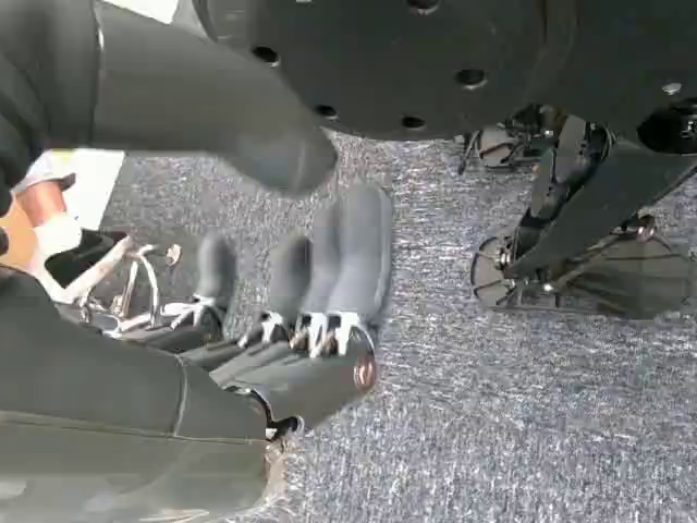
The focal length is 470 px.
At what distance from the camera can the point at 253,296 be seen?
1.05 m

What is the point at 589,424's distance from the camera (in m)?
0.62

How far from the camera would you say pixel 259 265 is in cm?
107.6

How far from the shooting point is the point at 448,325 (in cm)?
77.7

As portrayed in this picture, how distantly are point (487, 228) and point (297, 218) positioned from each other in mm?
438

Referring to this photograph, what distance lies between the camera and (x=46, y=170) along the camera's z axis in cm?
102.8

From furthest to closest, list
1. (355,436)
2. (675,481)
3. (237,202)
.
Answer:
(237,202) → (355,436) → (675,481)

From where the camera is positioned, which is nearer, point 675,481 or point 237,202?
point 675,481

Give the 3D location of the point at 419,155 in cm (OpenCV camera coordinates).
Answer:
(13.7, -20.6, 92.1)

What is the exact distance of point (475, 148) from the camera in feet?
2.78

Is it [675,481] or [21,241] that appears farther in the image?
[21,241]

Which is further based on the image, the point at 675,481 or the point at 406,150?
the point at 406,150

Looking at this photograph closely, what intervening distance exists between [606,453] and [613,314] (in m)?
0.18

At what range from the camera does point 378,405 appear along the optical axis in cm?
80.4

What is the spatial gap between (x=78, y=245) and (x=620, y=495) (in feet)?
3.64

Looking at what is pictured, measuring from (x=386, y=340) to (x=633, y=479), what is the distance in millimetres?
399

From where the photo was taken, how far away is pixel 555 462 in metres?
0.63

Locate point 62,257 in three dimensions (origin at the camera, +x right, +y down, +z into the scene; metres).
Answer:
(-0.638, -0.008, 1.022)

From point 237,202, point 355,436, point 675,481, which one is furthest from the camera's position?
point 237,202

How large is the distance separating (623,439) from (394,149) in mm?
631

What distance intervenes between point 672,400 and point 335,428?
506 millimetres

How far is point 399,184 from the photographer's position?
3.035 feet

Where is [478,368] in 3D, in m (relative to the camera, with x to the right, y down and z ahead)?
(0.199, 0.165, 0.727)
